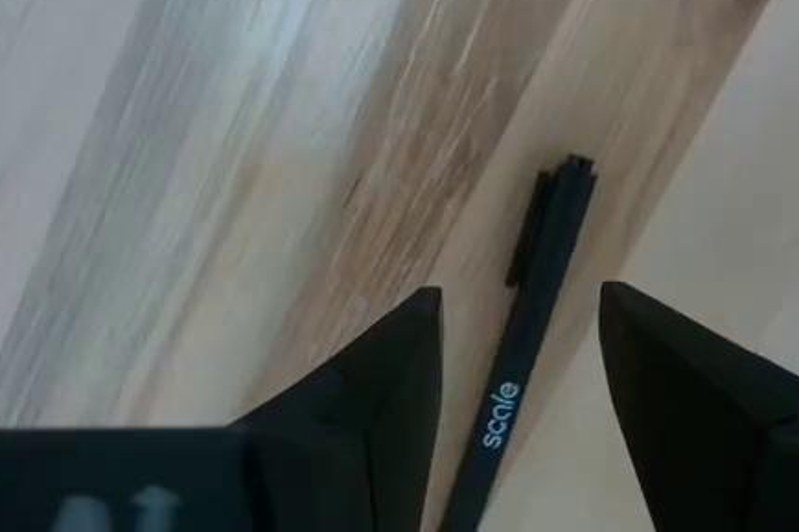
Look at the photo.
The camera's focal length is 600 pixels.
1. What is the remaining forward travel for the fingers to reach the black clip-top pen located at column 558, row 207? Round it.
Roughly 4 cm.
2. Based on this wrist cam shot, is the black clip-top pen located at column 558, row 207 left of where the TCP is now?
No
